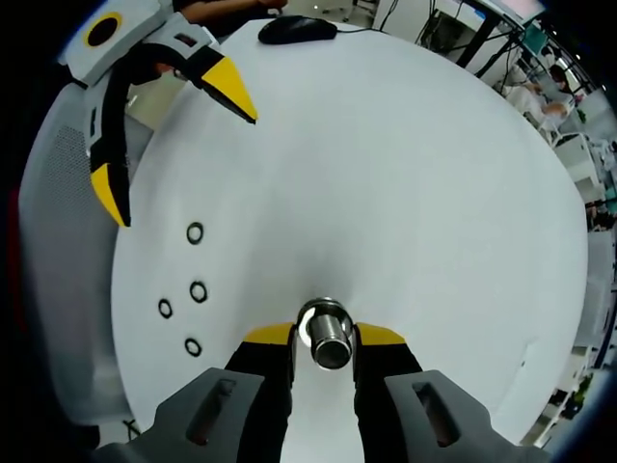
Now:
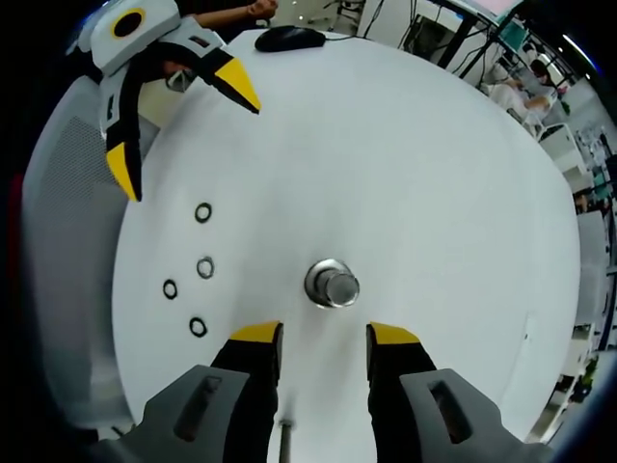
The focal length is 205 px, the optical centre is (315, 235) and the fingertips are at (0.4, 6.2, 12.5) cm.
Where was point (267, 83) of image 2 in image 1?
[269, 81]
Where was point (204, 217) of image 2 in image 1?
[196, 239]
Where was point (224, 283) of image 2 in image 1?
[218, 304]
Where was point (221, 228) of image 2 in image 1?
[214, 248]
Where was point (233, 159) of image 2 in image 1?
[228, 173]
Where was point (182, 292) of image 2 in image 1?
[177, 312]
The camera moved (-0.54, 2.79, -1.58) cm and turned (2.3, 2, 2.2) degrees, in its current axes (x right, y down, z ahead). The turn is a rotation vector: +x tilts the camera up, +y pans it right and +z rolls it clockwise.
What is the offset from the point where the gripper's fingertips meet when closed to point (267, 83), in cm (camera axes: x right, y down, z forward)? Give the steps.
Same point in image 1: (269, 81)
Lens distortion: too large to triangulate
Estimated depth ≈ 19.4 cm
Right of the camera ≈ -5.8 cm
Down from the camera ≈ -18.6 cm
Offset = (right, down, depth) - fingertips = (-5.8, -18.6, 19.4) - (0.4, 6.2, 12.5) = (-6.2, -24.8, 6.9) cm
Would closing now pinch that exact spot? no
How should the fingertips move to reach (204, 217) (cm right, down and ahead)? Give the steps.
Same point in image 1: (196, 239)
Lens distortion: too large to triangulate
Estimated depth ≈ 16.1 cm
Right of the camera ≈ -9.8 cm
Down from the camera ≈ -1.6 cm
Offset = (right, down, depth) - fingertips = (-9.8, -1.6, 16.1) - (0.4, 6.2, 12.5) = (-10.2, -7.8, 3.6) cm
Would closing now pinch that exact spot? no
